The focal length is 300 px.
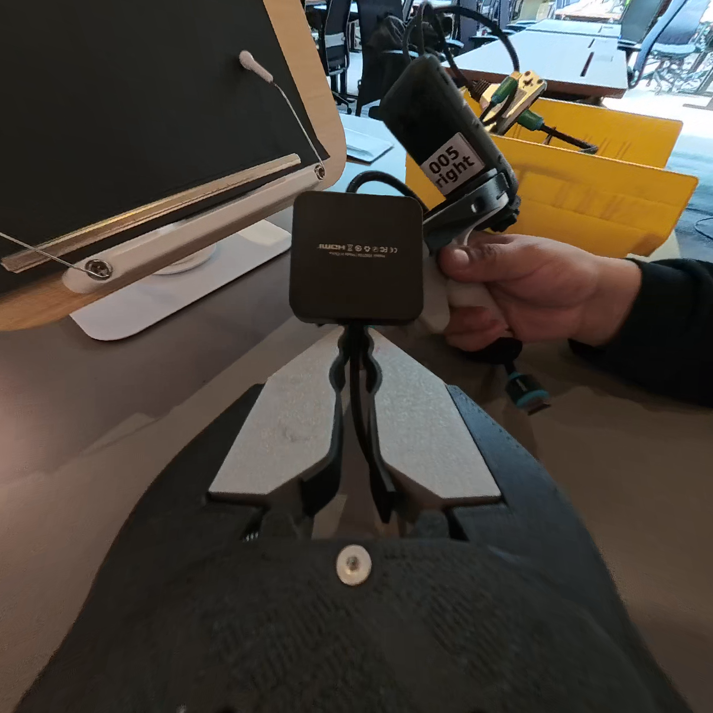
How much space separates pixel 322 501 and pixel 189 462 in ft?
0.110

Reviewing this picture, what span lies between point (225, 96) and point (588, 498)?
375mm

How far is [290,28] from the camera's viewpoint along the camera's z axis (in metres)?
0.256

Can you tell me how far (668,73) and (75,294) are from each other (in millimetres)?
6910

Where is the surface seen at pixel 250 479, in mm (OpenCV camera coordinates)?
(-24, 28, 68)

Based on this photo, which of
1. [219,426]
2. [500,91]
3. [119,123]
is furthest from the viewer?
[500,91]

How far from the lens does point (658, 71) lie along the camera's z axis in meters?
3.957

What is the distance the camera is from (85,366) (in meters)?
0.239

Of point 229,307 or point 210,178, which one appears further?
point 229,307

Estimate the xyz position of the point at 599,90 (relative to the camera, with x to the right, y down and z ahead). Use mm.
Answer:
(942, -1032, 1158)

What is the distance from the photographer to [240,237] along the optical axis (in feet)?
1.172

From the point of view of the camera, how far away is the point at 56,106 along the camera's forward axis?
0.163 m

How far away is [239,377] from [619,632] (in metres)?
0.235

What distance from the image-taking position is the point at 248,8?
229 millimetres

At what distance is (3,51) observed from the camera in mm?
149

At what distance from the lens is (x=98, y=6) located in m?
0.171

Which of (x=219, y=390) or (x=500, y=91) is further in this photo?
(x=500, y=91)

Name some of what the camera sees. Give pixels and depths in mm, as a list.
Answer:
- grey table (135, 386): 229 mm
- plug (528, 389): 205 mm
- black square HDMI switch (357, 256): 122 mm
- yellow bin (578, 185): 299 mm
